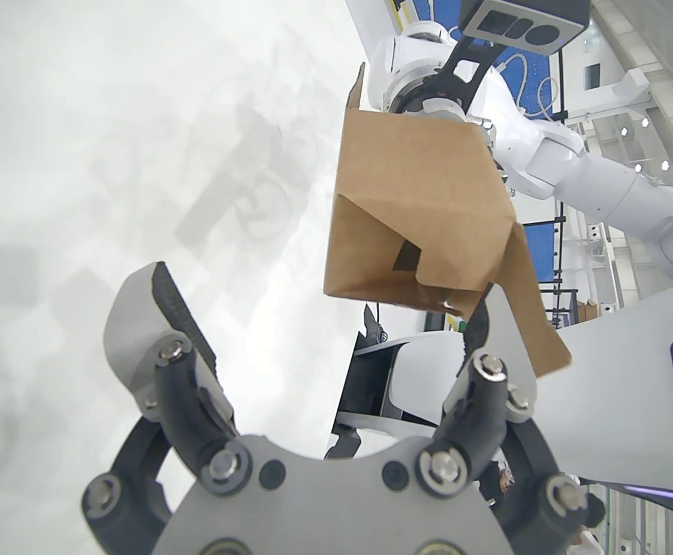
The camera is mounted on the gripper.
Give the depth of the point at (640, 151) relative to the camera. about 4009 millimetres
How much distance separates the camera from the carton @ (415, 204)? about 121 millimetres
Please report the distance between the lens and the point at (281, 352). about 333 millimetres
For this image, determine the depth of the point at (583, 66). about 4053 millimetres
The point at (78, 464) or the point at (363, 370): which one is farther away from the camera? the point at (363, 370)
